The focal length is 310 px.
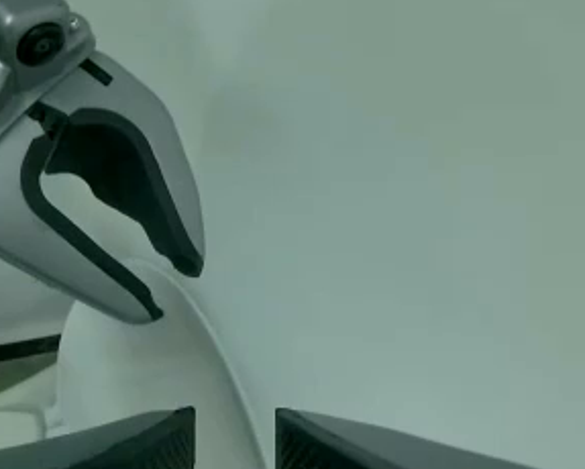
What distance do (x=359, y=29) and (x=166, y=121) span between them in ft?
0.901

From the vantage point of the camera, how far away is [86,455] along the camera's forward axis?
0.052m

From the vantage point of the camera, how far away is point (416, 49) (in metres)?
0.279

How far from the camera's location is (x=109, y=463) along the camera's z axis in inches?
2.03

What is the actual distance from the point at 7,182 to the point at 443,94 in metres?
0.321

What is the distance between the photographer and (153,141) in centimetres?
12.7

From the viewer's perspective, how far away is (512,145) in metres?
0.241

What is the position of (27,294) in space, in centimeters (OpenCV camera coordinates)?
(-65.8, 14.1, 58.6)

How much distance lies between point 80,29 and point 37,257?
9.1 centimetres

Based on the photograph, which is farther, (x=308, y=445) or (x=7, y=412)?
(x=7, y=412)

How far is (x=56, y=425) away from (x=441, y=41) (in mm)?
648

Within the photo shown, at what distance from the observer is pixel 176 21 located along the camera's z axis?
0.405 meters

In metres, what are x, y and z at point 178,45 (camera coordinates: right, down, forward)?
(-0.160, -0.288, 0.409)

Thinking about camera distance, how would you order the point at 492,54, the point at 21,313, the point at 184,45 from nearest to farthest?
1. the point at 492,54
2. the point at 184,45
3. the point at 21,313

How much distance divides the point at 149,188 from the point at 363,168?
0.212 metres

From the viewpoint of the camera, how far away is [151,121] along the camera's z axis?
127 mm

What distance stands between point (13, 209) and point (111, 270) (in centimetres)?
4.5

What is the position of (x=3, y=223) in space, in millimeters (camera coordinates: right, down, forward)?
(-100, -6, 80)

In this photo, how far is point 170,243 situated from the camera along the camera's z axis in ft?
0.464

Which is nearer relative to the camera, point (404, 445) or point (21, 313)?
point (404, 445)

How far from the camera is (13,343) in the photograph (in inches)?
24.28

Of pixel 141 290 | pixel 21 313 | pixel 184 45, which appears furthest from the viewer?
pixel 21 313

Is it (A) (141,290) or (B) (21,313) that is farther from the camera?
(B) (21,313)
